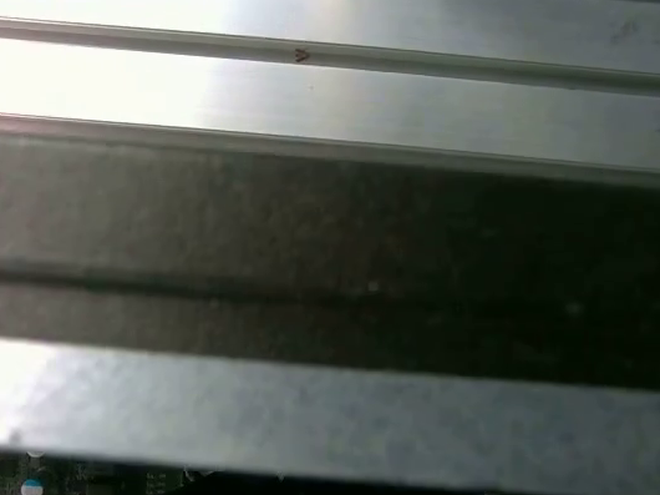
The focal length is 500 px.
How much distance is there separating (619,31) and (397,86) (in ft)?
0.313

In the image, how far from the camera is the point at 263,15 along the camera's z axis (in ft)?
0.662

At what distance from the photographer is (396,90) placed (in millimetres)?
203

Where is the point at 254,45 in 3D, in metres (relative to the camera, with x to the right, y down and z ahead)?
(-0.032, -0.085, 0.205)

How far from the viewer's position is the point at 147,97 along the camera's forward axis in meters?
0.200

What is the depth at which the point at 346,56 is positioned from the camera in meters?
0.207

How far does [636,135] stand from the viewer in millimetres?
203

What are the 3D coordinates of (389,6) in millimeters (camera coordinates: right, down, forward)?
(25, -100, 203)

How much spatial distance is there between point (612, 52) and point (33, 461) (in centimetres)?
27.4

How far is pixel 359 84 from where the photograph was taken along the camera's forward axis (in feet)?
0.667

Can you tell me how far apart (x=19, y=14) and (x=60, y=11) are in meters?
0.017

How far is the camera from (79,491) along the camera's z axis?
6.90 inches

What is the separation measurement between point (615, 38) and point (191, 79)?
0.177 meters

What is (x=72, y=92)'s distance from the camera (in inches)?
7.82

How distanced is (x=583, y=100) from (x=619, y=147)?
2.4 cm

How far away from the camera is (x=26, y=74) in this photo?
198 millimetres

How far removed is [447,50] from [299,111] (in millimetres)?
67

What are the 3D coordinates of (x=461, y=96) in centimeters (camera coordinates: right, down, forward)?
(5.4, -6.2, 20.3)
